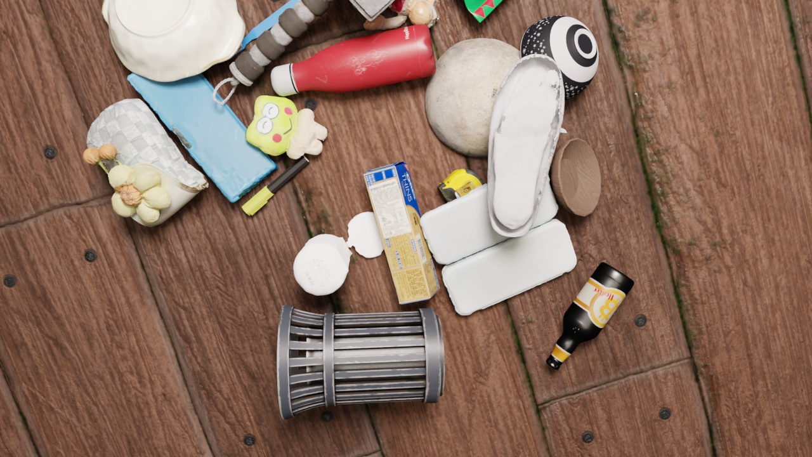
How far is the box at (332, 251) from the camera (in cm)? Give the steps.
Opposite edges: (298, 284), (376, 221)
Real size parallel to the image plane ≈ 14.9 cm
Size in the image = √((376 - 298)² + (284 - 221)²) = 100 px
Focal length ≈ 580 px
Distance from the camera = focal length · real size / size in the image = 580 · 14.9 / 100 = 86.4 cm
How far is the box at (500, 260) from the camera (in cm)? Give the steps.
Opposite edges: (432, 256), (557, 205)
Real size parallel to the image plane ≈ 20.5 cm
Size in the image = √((557 - 432)² + (256 - 205)²) = 135 px
Distance from the camera = focal length · real size / size in the image = 580 · 20.5 / 135 = 88.1 cm
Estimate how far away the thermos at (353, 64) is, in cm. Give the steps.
Opposite edges: (271, 81), (433, 48)
Real size parallel to the image plane ≈ 24.0 cm
Size in the image = √((433 - 271)² + (81 - 48)²) = 165 px
Distance from the camera = focal length · real size / size in the image = 580 · 24.0 / 165 = 84.4 cm
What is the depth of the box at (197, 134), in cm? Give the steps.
Opposite edges: (131, 73), (236, 200)
Real size parallel to the image plane ≈ 24.7 cm
Size in the image = √((236 - 131)² + (200 - 73)²) = 165 px
Distance from the camera = focal length · real size / size in the image = 580 · 24.7 / 165 = 86.8 cm
